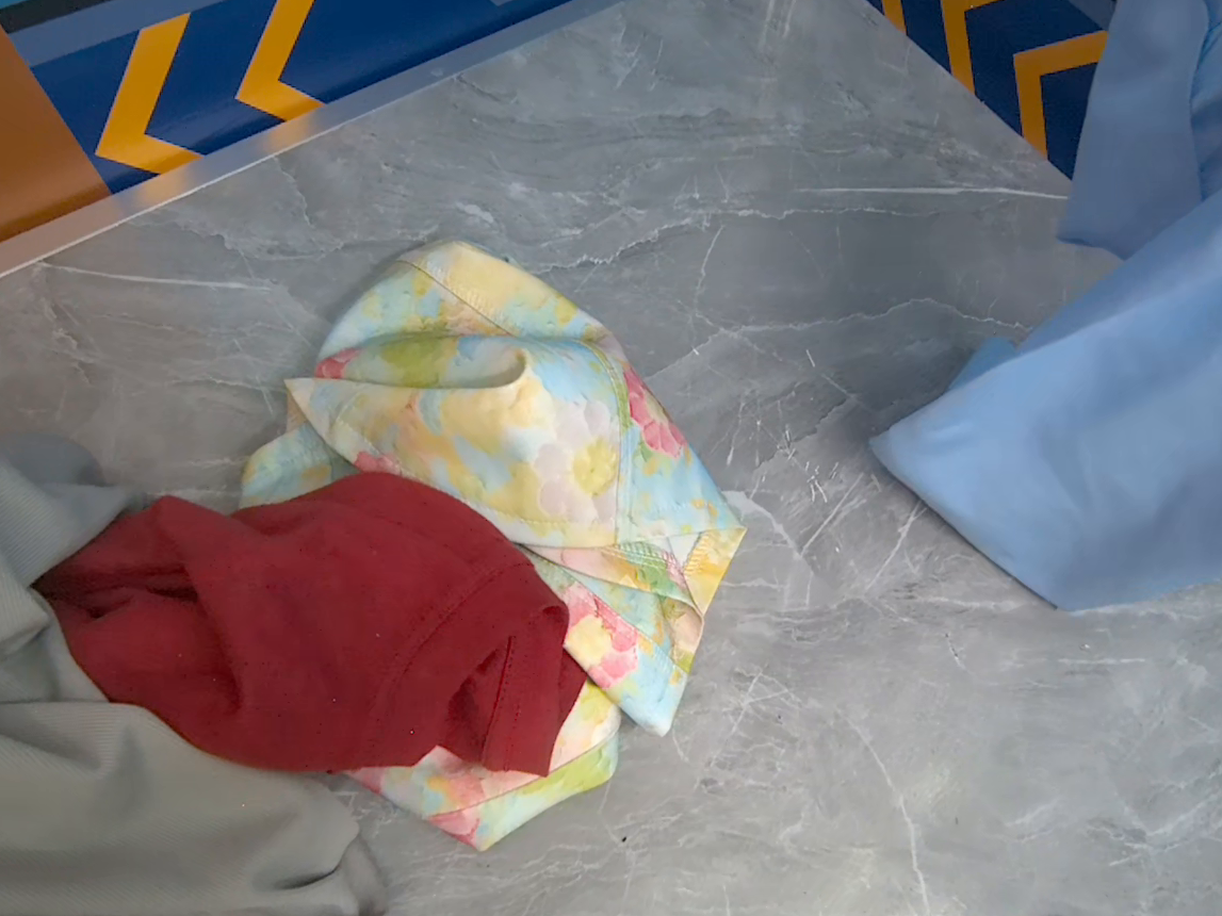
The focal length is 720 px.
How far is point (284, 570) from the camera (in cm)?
22.5
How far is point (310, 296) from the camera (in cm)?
39.8
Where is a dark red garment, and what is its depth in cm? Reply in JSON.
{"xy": [336, 632], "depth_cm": 23.0}
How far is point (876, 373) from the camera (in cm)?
44.0
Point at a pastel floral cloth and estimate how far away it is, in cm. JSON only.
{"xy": [477, 392], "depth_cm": 26.7}
